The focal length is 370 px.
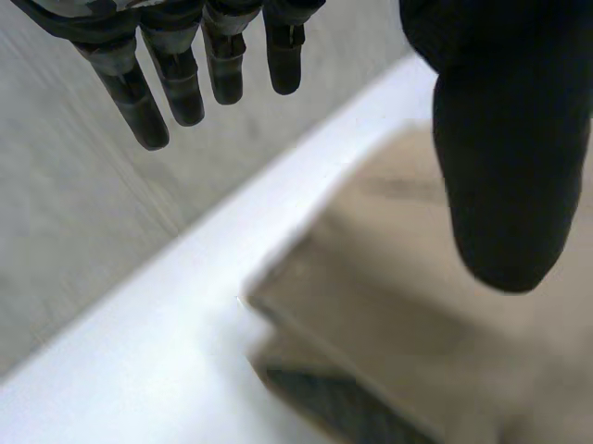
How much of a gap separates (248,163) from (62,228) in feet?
0.978

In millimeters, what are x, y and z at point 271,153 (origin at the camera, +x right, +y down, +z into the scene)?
(-48, -130, 658)

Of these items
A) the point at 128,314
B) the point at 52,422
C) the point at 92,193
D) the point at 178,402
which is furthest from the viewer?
the point at 92,193

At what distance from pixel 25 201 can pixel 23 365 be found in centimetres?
21.7

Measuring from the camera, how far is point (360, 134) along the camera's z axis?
20.39 inches

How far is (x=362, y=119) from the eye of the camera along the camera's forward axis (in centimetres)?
57.4

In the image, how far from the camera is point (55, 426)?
12.21 inches

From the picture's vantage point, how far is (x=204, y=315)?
1.090 feet

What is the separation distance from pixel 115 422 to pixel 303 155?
1.419ft

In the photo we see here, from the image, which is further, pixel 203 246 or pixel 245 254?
pixel 203 246

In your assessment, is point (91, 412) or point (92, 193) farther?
point (92, 193)

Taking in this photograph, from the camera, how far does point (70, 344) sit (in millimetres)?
446

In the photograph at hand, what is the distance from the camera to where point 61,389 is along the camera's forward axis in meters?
0.360

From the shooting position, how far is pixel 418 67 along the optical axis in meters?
0.671

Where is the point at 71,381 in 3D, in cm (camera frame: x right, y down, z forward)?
(-22.7, 15.8, 36.3)

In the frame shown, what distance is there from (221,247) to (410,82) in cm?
42.7

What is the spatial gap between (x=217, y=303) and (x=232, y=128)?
1.191 ft

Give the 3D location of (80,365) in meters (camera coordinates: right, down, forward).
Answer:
(-0.229, 0.149, 0.380)

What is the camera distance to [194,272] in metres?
0.427

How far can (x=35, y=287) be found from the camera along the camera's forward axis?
48.3 cm

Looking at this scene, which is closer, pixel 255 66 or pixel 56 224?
pixel 56 224

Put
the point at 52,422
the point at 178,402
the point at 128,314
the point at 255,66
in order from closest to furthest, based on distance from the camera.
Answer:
the point at 178,402
the point at 52,422
the point at 128,314
the point at 255,66

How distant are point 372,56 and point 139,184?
1.774 feet
